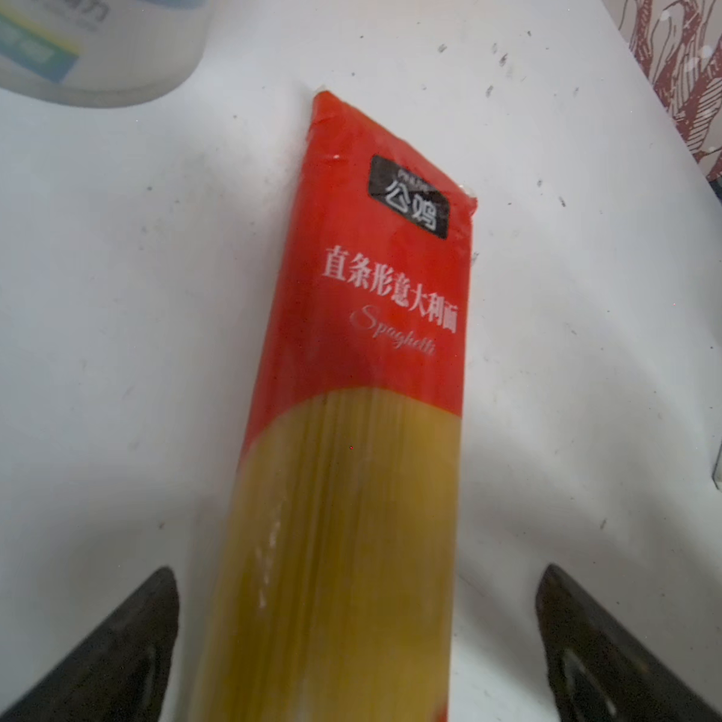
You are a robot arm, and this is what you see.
> Turning the camera which way, left or right, would fail to move the tape roll seen at (43, 49) toward the centre of the frame?
right
> Should a gripper that must stay clear of the tape roll seen at (43, 49) avoid moving right from the red-ended spaghetti packet seen at (362, 350), as seen by the camera?
no
